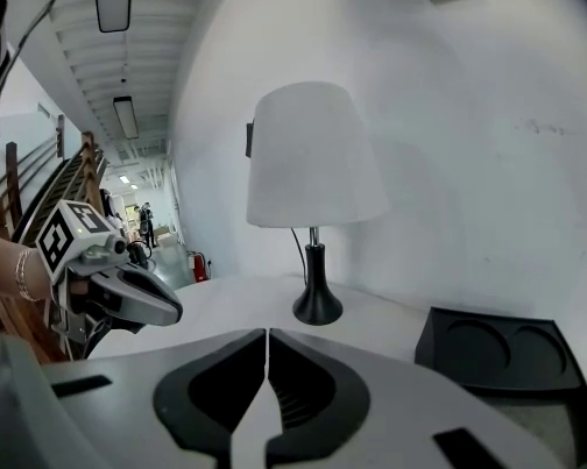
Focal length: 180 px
Operator: I want to know how far the long corridor @ column 170, row 262 is from the camera. [cm] Answer in JSON.
Robot: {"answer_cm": 284.1}
Operator: Which sits closer to the camera, point column 374, row 247 or point column 221, row 210, in this frame? Answer in JSON.
Robot: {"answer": "point column 374, row 247"}
Operator: Tell me the distance between point column 186, row 318 and the long corridor @ column 170, row 262. [cm] Answer in JSON.
Robot: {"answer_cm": 331.1}
Operator: I need the actual distance from point column 226, row 86 to point column 353, row 336, not the on-screen one. [cm] Answer in JSON.
Robot: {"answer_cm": 98.1}
Operator: Estimate how far from the lens point column 253, row 285 is. [cm] Answer in JSON.
Robot: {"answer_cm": 45.2}
